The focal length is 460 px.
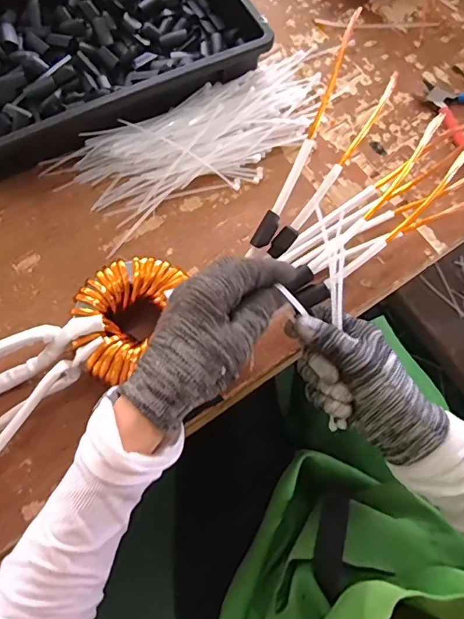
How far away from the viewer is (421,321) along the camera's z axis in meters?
1.04

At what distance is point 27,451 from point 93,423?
0.485ft

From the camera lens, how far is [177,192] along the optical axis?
0.47 m

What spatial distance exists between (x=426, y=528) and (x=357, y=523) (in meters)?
0.07

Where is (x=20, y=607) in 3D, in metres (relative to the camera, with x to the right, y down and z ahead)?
(-0.117, 0.161, 0.274)

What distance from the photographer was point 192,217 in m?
0.47

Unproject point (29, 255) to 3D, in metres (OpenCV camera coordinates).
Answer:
(-0.204, -0.056, 0.450)

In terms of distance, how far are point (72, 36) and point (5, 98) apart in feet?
0.35

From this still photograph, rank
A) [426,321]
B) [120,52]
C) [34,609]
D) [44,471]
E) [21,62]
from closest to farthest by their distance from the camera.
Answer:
[34,609] → [44,471] → [21,62] → [120,52] → [426,321]

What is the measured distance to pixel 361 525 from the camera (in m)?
0.46

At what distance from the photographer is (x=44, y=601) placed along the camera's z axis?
0.27 meters

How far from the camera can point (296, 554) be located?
440 millimetres

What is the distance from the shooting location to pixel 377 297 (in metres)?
0.44

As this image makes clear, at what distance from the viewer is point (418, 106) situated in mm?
503

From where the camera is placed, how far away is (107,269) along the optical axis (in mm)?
403

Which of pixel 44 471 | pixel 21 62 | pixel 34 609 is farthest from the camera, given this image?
pixel 21 62

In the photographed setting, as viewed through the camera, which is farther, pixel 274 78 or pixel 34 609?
pixel 274 78

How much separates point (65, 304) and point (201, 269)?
13.5 cm

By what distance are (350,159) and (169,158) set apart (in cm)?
19.8

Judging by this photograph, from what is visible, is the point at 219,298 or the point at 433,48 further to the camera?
the point at 433,48

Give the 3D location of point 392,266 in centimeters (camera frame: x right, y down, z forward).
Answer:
(15.8, -4.5, 45.4)

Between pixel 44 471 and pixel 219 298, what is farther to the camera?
pixel 44 471

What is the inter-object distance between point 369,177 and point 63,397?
1.218 ft
